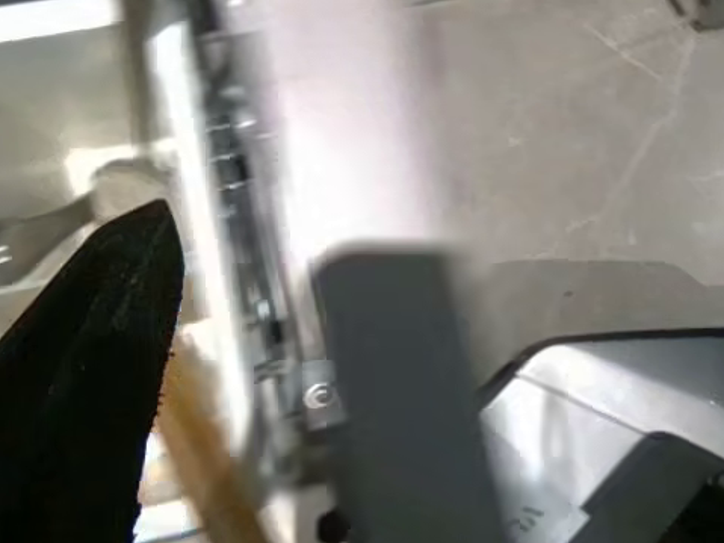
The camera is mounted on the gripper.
point (623, 383) observed depth: 59.9 centimeters
point (544, 383) observed depth: 60.1 centimeters
point (720, 536) observed depth: 62.8 centimeters
point (488, 245) observed depth: 84.6 centimeters
point (17, 44) observed depth: 30.9 centimeters
point (641, 229) observed depth: 83.8 centimeters
estimated depth of point (694, 407): 59.4 centimeters
point-to-point distance point (17, 44)–point (544, 383): 39.0 centimeters
